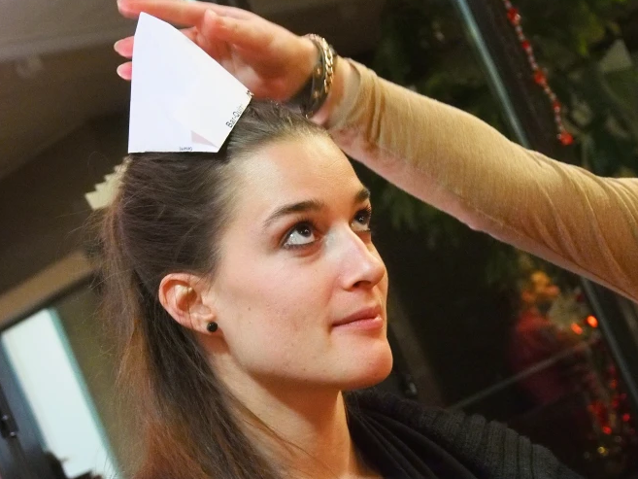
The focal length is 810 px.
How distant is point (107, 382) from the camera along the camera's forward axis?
2.14 meters

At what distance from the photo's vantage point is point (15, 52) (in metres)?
2.21

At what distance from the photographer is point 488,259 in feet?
8.52

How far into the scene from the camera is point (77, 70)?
2.27 metres

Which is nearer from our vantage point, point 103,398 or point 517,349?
point 103,398

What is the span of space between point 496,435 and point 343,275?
0.43 metres

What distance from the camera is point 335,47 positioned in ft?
8.21

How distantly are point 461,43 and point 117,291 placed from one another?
5.49 ft

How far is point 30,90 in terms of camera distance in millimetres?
2245

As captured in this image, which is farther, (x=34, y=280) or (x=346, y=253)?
(x=34, y=280)

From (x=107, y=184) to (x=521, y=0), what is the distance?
4.56ft

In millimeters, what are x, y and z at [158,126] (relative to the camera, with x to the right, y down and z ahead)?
(-217, -153, 1098)

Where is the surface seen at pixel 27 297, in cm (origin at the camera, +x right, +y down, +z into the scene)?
(-78, 16, 217)

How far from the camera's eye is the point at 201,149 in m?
1.09

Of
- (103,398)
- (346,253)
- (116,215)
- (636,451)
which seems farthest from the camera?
(636,451)

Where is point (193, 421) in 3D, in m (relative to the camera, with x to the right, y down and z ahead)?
(-0.17, 0.24, 1.08)

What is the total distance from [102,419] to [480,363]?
1.20 m

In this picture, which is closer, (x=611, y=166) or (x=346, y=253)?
(x=346, y=253)

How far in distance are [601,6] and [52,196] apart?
1746mm

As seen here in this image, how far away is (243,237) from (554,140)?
1.59 meters

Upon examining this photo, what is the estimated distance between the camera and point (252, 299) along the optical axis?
1026mm

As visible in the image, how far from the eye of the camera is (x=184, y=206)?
3.65 ft

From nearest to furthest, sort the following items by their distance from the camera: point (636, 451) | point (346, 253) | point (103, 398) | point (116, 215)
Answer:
point (346, 253)
point (116, 215)
point (103, 398)
point (636, 451)
